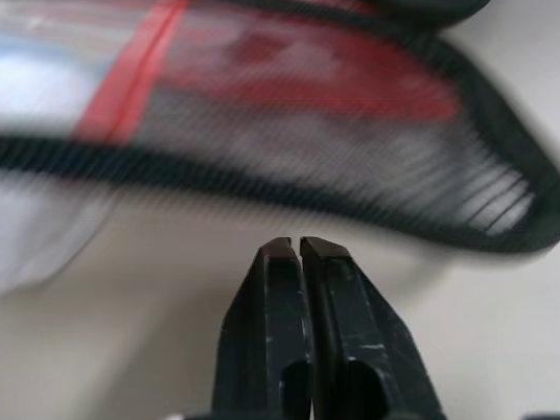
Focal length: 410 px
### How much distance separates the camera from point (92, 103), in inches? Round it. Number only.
4

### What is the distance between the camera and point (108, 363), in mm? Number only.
104

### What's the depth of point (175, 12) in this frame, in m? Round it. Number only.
0.14

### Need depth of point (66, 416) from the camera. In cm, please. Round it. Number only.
10

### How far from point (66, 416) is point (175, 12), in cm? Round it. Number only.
13

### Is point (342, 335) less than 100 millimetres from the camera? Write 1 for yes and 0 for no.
1

